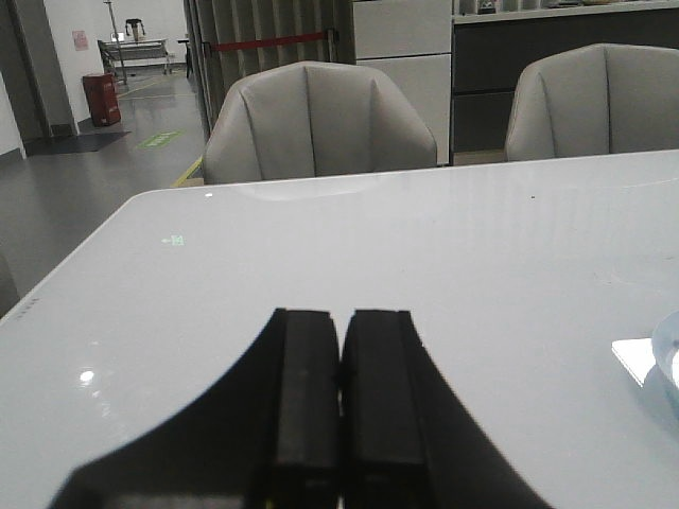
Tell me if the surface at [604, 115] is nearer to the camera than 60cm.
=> Nope
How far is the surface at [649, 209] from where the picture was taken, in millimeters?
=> About 666mm.
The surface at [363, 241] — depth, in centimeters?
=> About 64.4cm.
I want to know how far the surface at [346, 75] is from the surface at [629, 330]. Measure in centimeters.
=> About 86.9cm, straight-line.
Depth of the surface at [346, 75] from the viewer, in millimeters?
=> Around 1154mm.
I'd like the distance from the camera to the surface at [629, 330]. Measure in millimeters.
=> That's 431mm.
